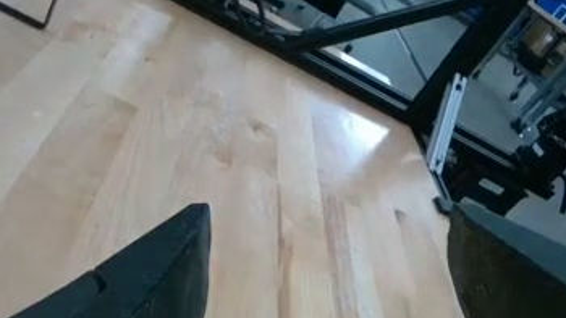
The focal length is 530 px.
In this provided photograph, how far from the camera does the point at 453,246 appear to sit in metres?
0.105

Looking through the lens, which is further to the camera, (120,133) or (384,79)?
(384,79)

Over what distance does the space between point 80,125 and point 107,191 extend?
70mm

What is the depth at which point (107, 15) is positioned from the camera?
560 millimetres

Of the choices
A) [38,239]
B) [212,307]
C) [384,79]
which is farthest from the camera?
[384,79]

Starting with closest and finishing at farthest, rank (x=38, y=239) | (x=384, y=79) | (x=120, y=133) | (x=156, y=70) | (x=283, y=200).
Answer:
(x=38, y=239) < (x=120, y=133) < (x=283, y=200) < (x=156, y=70) < (x=384, y=79)

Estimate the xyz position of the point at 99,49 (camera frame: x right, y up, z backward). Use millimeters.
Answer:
(-177, 106, -497)

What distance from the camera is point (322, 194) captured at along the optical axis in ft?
1.665

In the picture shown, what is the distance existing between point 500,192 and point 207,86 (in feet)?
1.788

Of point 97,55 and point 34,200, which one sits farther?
point 97,55

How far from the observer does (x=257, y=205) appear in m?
0.440

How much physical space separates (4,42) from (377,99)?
1.670ft

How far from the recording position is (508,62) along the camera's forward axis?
442.7cm

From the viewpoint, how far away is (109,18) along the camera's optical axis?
0.556 meters

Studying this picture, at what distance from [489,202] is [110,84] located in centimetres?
64.9

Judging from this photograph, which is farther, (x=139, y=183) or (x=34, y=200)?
(x=139, y=183)

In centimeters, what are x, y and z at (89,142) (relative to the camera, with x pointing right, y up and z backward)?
(-14.5, 1.2, -39.0)

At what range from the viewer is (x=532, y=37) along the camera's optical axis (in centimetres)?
440.7

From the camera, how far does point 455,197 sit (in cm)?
85.0

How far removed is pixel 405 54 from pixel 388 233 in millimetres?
2750

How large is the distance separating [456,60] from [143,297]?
29.17 inches

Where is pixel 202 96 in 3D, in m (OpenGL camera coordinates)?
(-0.082, 0.065, -0.536)

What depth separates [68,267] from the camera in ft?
0.986
